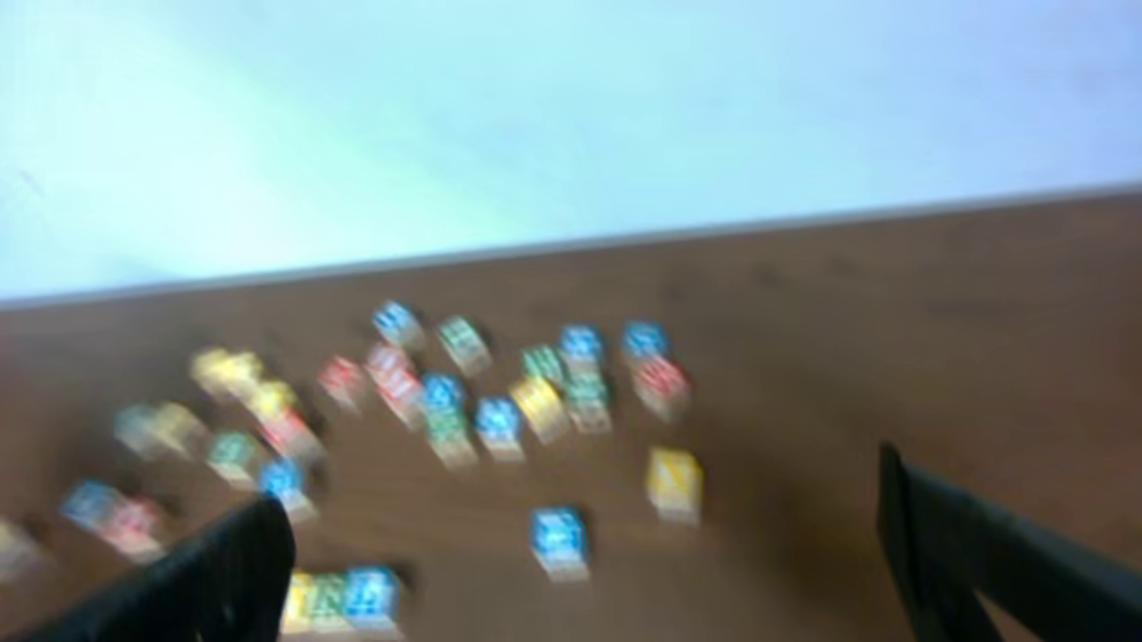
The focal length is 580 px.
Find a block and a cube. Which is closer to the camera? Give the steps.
Block: at (496, 412), depth ≈ 48.0 cm
Cube: at (675, 473), depth ≈ 41.7 cm
Depths: 41.7 < 48.0
Closer to the camera: cube
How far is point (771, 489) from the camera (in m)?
0.429
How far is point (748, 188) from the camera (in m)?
0.597
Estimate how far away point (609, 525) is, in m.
0.430
